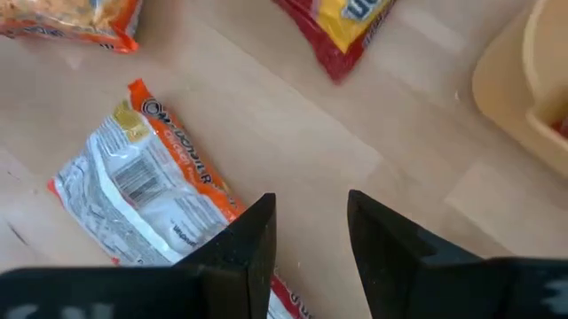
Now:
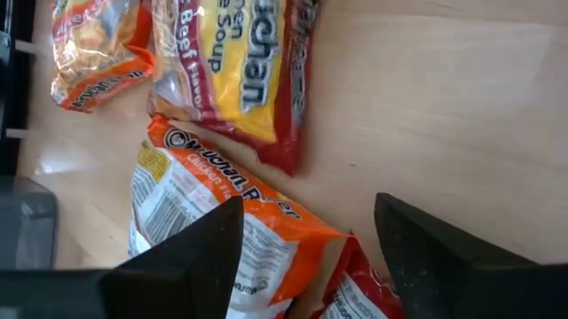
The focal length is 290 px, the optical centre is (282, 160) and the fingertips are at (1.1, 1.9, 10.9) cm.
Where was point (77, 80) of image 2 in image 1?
[30, 18]
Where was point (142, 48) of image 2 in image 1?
[123, 32]
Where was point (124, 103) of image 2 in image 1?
[65, 49]
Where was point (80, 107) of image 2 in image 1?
[7, 32]
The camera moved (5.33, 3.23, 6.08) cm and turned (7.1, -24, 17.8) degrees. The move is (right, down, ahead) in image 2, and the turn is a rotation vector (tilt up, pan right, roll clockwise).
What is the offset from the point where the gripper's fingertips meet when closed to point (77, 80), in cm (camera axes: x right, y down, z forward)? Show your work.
Match in image 1: (30, 18)
Lens distortion: small
Corrected for the turn = (30, 18) rotated by (-7.1, 24, -17.8) degrees = (180, 132)
Parallax in x = 180 - 77 = 103 px
Pixels from centre = 180 - 282 = -102 px
Depth = (focal length × move right - pixels from centre × move ahead) / parallax = (290 × 5.33 - (-102) × 6.08) / 103 = (1545.7 - (-620.16)) / 103 = 2165.86 / 103 = 21.0 cm
Right of the camera ≈ -15.0 cm
Down from the camera ≈ -5.9 cm
Offset = (right, down, depth) - fingertips = (-15.0, -5.9, 21.0) - (1.1, 1.9, 10.9) = (-16.1, -7.8, 10.1) cm
Would closing now pinch that exact spot? no
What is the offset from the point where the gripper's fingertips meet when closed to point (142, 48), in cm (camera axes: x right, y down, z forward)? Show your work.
Match in image 1: (123, 32)
Lens distortion: small
Corrected for the turn = (123, 32) rotated by (-7.1, 24, -17.8) degrees = (239, 115)
Parallax in x = 239 - 142 = 97 px
Pixels from centre = 239 - 282 = -43 px
Depth = (focal length × move right - pixels from centre × move ahead) / parallax = (290 × 5.33 - (-43) × 6.08) / 97 = (1545.7 - (-261.44)) / 97 = 1807.14 / 97 = 18.6 cm
Right of the camera = (x - centre x) × depth / focal length = (142 - 282) × 18.6 / 290 = -9.0 cm
Down from the camera = (y - centre y) × depth / focal length = (48 - 160) × 18.6 / 290 = -7.2 cm
Offset = (right, down, depth) - fingertips = (-9.0, -7.2, 18.6) - (1.1, 1.9, 10.9) = (-10.1, -9.1, 7.7) cm
Would closing now pinch that exact spot? no
